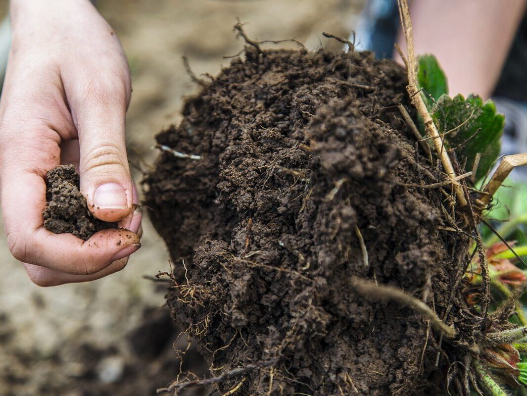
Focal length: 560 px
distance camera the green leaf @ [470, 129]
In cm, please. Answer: The green leaf @ [470, 129] sits about 24.2 centimeters away.
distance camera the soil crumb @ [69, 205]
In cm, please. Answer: The soil crumb @ [69, 205] sits about 22.1 centimeters away.
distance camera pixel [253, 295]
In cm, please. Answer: Pixel [253, 295] sits about 21.3 centimeters away.
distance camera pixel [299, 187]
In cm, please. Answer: Pixel [299, 187] sits about 21.5 centimeters away.
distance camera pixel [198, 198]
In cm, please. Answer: Pixel [198, 198] sits about 26.2 centimeters away.
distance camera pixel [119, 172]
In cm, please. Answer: Pixel [119, 172] sits about 23.1 centimeters away.
